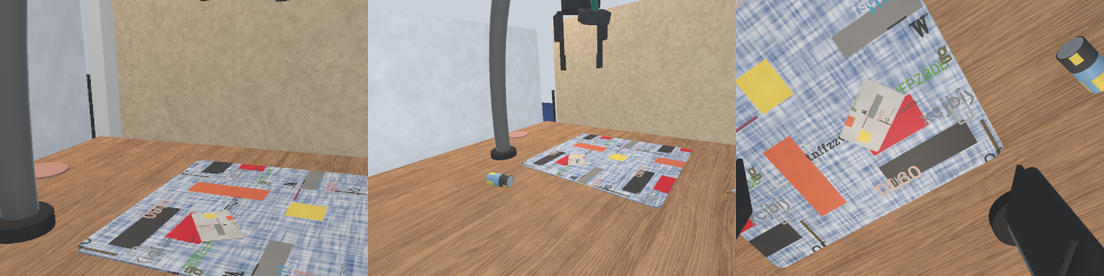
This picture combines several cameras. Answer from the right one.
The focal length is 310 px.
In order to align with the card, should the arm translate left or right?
Left
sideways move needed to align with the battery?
Right: 21.9 centimetres
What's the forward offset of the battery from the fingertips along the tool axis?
24.6 centimetres
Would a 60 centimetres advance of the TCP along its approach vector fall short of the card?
No
